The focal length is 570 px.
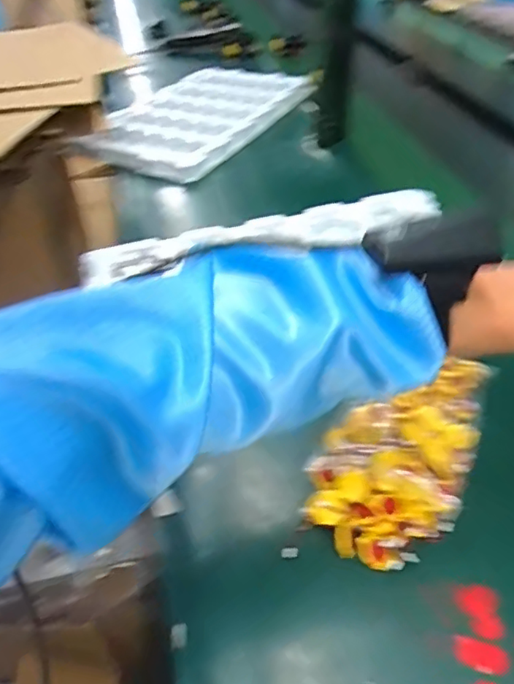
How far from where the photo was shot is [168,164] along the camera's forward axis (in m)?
0.82

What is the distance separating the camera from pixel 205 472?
43.1cm

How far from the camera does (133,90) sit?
46.68 inches

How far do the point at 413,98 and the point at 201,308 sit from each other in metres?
1.06

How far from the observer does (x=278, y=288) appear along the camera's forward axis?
302mm

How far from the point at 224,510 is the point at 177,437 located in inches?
7.12

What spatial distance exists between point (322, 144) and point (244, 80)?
1.066ft

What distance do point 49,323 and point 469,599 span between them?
0.30 meters

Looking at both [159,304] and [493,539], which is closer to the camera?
[159,304]

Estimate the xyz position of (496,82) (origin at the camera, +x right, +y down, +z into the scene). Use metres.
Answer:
(0.799, -0.867, 1.837)

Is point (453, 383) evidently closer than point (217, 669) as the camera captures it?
No

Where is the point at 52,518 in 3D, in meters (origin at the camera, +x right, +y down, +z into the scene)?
(-0.086, 0.075, 0.245)

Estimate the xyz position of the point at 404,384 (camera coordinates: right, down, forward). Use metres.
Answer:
(0.084, 0.024, 0.318)

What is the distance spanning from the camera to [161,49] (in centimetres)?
133.4

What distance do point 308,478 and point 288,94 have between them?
809 millimetres

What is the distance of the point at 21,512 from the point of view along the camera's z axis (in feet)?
0.76

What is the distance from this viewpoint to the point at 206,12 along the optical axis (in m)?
1.50

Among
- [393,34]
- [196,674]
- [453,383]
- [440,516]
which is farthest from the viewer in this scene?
[393,34]

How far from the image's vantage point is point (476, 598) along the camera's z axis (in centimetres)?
35.9

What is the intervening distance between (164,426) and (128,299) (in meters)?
0.07

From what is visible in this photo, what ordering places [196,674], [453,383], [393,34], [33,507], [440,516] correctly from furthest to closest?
[393,34], [453,383], [440,516], [196,674], [33,507]

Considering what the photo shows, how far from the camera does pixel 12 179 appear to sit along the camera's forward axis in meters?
0.66

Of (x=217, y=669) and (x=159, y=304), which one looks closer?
(x=159, y=304)
